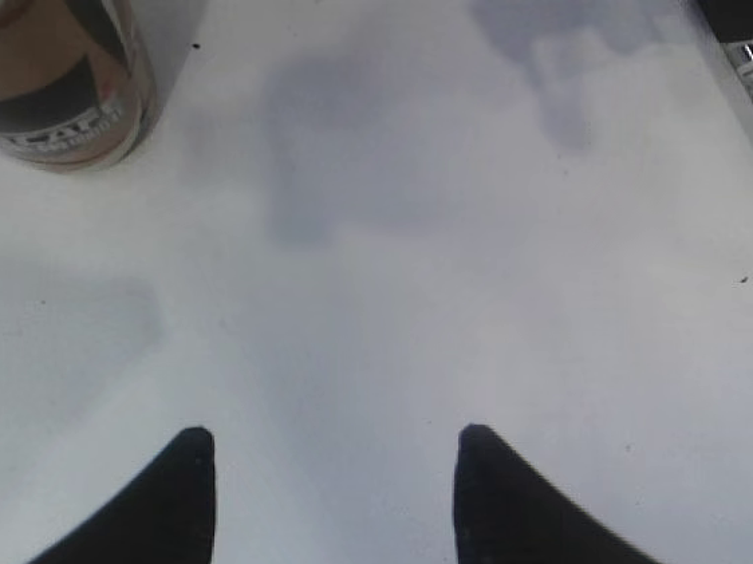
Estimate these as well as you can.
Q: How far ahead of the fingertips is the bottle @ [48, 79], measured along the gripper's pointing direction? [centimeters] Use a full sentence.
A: In the gripper's forward direction, the gap from the tips to the bottle @ [48, 79] measures 5.3 cm.
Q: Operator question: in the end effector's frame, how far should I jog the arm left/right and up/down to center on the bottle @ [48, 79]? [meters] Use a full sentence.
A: In the tool frame, pointing the fingers straight at the bottle @ [48, 79] calls for a shift of 0.063 m to the left and 0.066 m up.
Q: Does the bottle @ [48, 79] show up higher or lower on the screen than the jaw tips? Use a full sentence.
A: In the picture, the bottle @ [48, 79] appears higher than the jaw tips.
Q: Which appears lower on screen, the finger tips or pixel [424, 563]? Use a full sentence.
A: Pixel [424, 563] is lower in the camera image.
